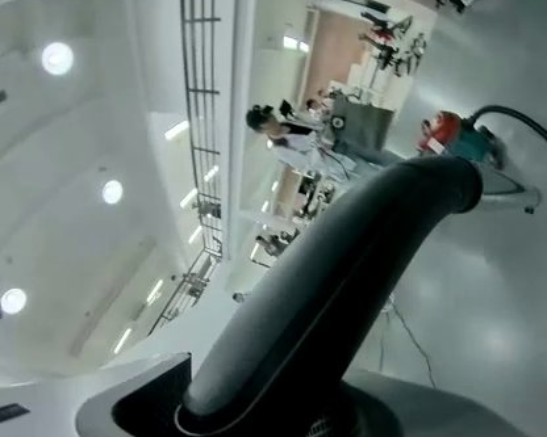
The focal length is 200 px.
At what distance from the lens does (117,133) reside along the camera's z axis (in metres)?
4.117

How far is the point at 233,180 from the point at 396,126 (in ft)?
11.146

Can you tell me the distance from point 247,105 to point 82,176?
13.364ft

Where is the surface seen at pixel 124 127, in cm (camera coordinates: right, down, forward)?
(-365.4, -252.6, 416.2)

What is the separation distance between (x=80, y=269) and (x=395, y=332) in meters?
6.633

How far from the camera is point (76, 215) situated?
3.483 metres

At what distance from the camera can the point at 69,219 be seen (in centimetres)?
328.1

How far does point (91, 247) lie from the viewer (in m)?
4.036

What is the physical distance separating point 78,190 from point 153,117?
261.7 centimetres

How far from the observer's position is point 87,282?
398.8 cm

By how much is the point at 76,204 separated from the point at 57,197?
555 millimetres

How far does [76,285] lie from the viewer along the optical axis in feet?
11.891

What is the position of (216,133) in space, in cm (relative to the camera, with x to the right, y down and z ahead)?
(-119.1, -191.4, 420.8)

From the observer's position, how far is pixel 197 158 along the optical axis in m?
4.740

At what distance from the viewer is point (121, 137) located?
4235 mm

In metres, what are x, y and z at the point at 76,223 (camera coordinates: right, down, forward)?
(-4.784, -0.114, 3.521)

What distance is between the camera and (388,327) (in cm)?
138.1
